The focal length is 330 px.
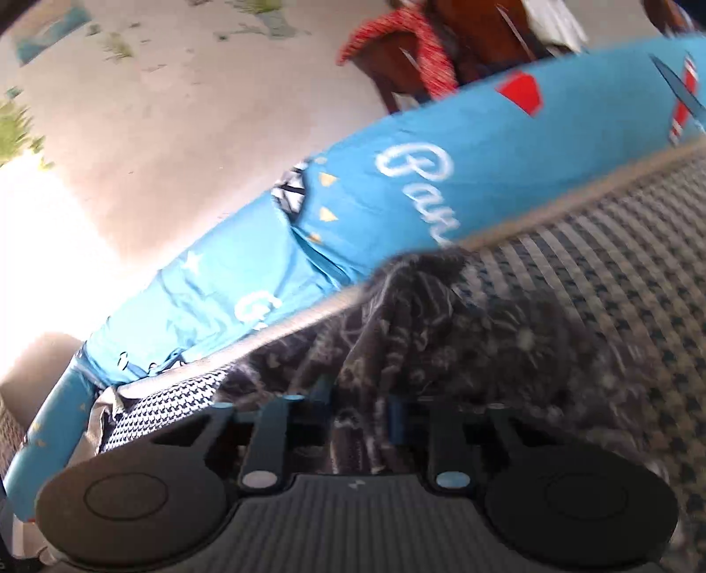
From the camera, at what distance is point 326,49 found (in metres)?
1.142

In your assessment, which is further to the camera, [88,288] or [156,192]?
[156,192]

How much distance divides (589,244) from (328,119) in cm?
120.1

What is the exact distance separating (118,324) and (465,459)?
708 millimetres

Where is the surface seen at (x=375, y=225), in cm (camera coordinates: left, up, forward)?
(-2.4, 9.7, 38.7)

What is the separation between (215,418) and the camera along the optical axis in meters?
0.079

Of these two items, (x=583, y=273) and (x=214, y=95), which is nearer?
(x=583, y=273)

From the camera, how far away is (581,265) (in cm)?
24.8

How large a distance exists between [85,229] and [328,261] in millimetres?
839

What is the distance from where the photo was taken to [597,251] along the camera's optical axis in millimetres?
246

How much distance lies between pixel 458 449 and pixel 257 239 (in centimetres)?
40.9

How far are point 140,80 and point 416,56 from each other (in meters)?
0.973

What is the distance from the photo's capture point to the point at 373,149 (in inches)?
14.10

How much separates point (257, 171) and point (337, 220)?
806mm

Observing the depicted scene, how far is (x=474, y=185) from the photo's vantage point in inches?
13.57

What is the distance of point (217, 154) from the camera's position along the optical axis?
0.944m

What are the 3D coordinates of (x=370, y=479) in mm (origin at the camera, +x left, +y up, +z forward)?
(-3, -34, 58)

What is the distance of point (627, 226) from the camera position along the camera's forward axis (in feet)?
0.786

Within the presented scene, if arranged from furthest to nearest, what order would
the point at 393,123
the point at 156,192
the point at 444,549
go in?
the point at 156,192 → the point at 393,123 → the point at 444,549

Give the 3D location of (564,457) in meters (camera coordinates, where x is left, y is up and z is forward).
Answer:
(-0.046, -0.034, 0.056)

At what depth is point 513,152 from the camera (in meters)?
0.319

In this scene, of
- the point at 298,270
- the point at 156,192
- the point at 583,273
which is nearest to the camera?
the point at 583,273

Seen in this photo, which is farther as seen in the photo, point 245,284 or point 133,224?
point 133,224
